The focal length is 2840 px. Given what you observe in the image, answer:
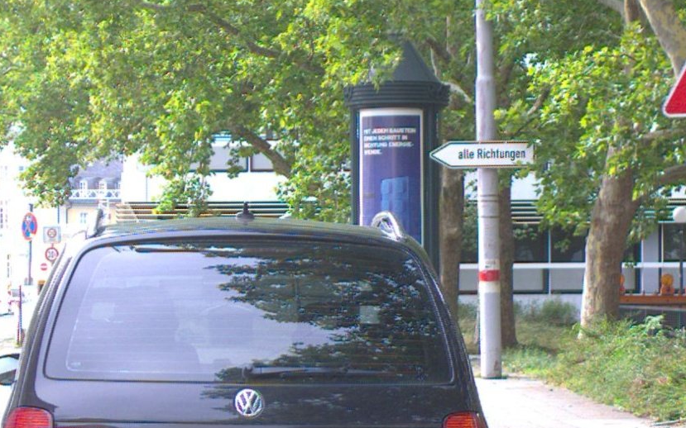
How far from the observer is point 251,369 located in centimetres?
884

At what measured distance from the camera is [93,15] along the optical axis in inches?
1819

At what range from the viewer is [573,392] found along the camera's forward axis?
33.5 m

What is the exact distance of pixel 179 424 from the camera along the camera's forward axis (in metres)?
8.84

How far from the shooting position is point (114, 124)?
2528 inches

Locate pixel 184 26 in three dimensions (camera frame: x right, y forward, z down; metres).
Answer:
(-2.65, 47.28, -3.12)

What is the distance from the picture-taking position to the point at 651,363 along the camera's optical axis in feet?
102

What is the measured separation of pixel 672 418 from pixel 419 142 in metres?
17.4

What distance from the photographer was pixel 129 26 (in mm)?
51160

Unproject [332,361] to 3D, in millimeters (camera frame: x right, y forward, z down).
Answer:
(-34, 8985, 464)

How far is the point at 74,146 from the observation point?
6488 cm

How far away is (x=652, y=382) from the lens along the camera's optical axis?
30419 mm

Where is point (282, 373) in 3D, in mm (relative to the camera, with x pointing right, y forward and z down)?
(-188, 8842, 497)
